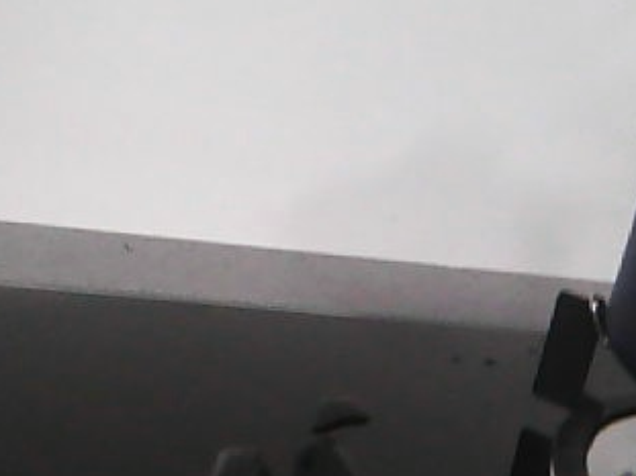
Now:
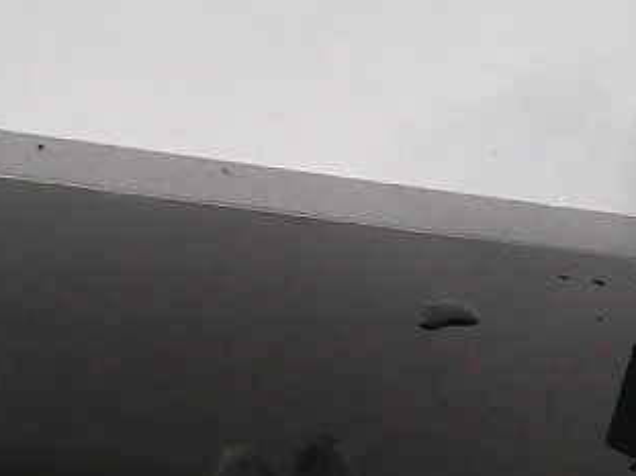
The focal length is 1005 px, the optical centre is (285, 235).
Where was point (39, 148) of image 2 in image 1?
out of view
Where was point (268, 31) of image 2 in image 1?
[164, 107]
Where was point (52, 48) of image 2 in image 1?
out of view
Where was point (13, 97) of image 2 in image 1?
out of view
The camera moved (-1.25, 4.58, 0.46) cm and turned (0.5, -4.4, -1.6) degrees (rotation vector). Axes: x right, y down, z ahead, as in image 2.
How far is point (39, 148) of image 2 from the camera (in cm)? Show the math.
In image 1: out of view, so can't triangulate
Depth ≈ 54.8 cm
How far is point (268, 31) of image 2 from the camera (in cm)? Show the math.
In image 1: (164, 107)
Lens distortion: small
With the camera's turn undone = (164, 107) rotated by (-0.5, 4.4, 1.6) degrees = (245, 114)
Disparity in y = 114 - 31 = 83 px
Pixels from centre = 114 - 235 = -121 px
Depth = (focal length · move down - pixels from centre · move ahead) / disparity = (1005 · 4.58 - (-121) · 0.46) / 83 = (4602.9 - (-55.66)) / 83 = 4658.56 / 83 = 56.1 cm
